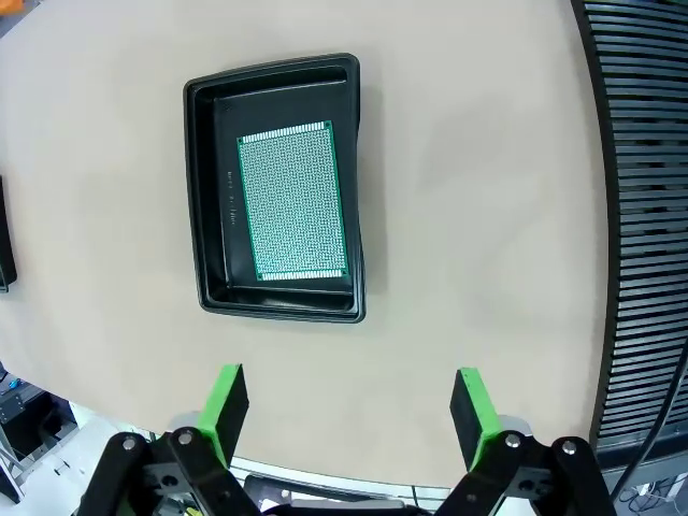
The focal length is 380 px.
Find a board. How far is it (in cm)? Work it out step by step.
Pixel: (291, 201)
Edge pixels: (283, 128), (302, 278)
Span in the image = √((302 - 283)² + (278 - 128)²) = 151 px
Physical span ≈ 12.0 cm
Distance = focal length · physical span / span in the image = 380 · 12.0 / 151 = 30.2 cm
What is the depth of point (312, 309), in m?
0.286
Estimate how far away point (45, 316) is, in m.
0.432
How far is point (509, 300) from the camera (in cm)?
27.5
